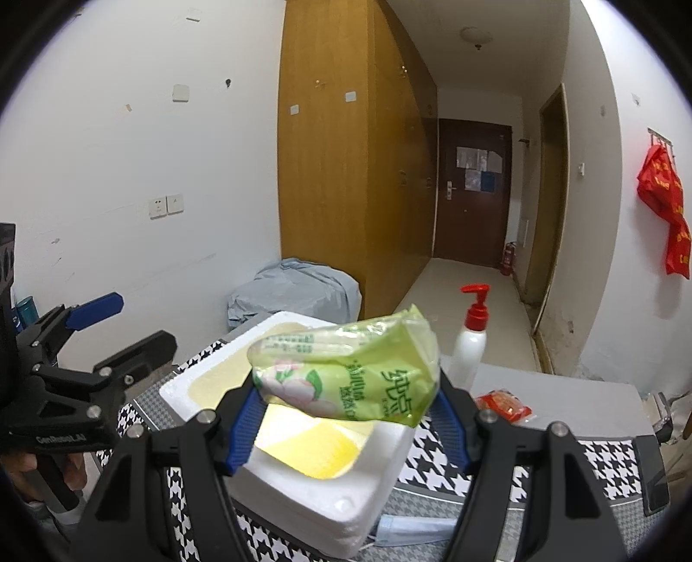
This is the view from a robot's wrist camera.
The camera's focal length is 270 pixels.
Q: How wide do my fingers need to spread to hold the soft green tissue pack at <350, 371>? Tell me briefly.
A: About 37 millimetres across.
Q: Measure how far the soft green tissue pack at <350, 371> and the red packet at <504, 404> are from each other. Tell me briefly.
A: Straight line: 349 millimetres.
Q: What depth does the camera see the soft green tissue pack at <350, 371> at? Answer in a sentence.
A: I'd say 91 millimetres.
Q: Report the depth value at the red packet at <504, 404>. Answer in a sentence.
A: The red packet at <504, 404> sits about 315 millimetres away.
